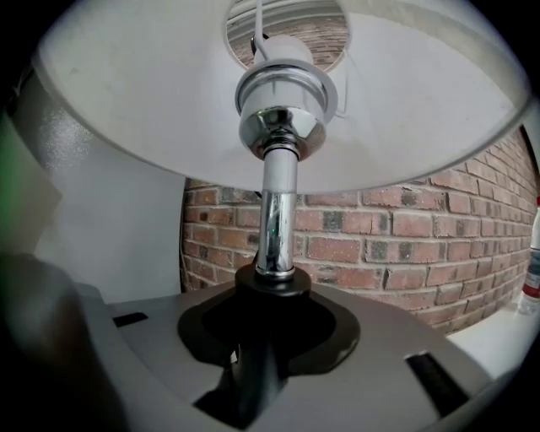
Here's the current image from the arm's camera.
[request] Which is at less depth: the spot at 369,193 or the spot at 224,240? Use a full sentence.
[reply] When the spot at 369,193 and the spot at 224,240 are compared by distance to the camera, the closer is the spot at 369,193.
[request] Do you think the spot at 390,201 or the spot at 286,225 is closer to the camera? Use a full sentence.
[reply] Comparing how far the spot at 390,201 and the spot at 286,225 are from the camera, the nearer is the spot at 286,225.
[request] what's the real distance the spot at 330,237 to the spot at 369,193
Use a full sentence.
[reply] The spot at 369,193 lies at a distance from the spot at 330,237 of about 4.9 inches.
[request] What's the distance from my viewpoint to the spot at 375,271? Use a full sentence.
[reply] Looking through the camera, the spot at 375,271 is about 8.2 inches away.
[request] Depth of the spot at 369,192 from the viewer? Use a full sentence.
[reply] The estimated depth of the spot at 369,192 from the camera is 8.8 inches.
